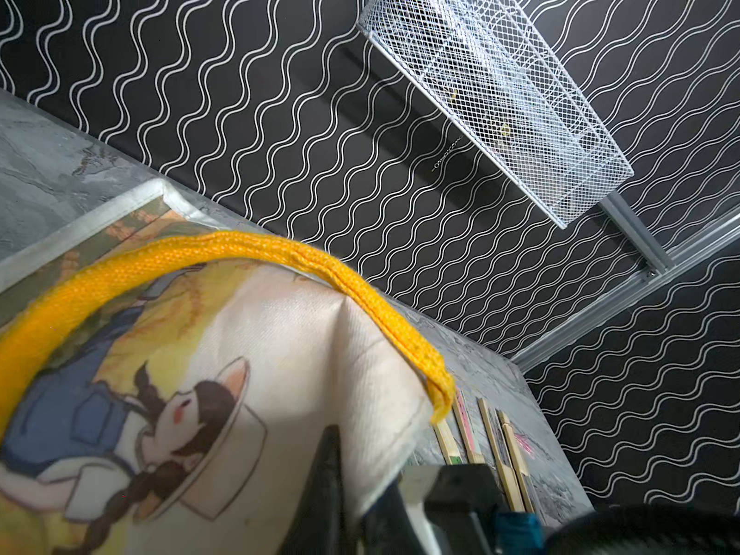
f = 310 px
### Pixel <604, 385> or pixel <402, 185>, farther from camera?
pixel <604, 385>

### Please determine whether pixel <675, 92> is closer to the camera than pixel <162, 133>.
Nope.

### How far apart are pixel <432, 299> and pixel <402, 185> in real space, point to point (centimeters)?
26.6

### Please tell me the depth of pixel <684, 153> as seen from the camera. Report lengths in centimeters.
55.1

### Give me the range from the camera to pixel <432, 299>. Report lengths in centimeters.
68.9

